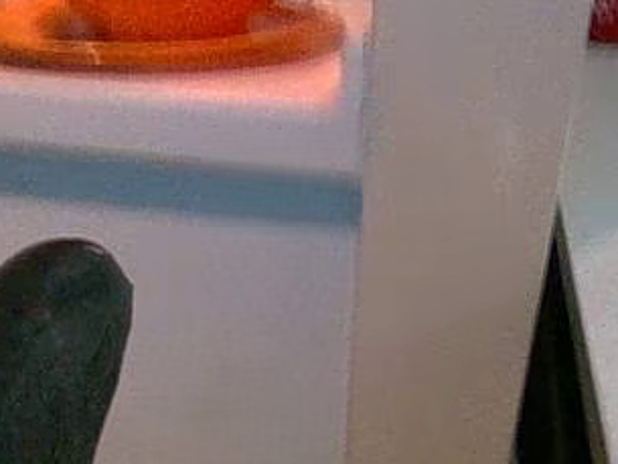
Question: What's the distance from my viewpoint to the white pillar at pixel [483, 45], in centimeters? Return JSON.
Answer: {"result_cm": 34.4}

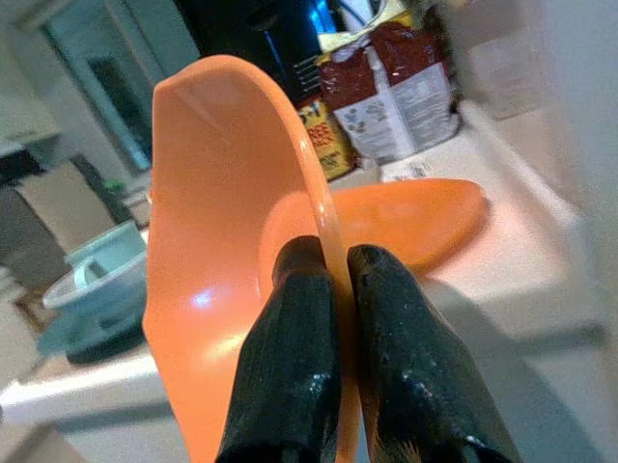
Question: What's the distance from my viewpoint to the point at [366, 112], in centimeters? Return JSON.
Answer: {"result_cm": 49.8}

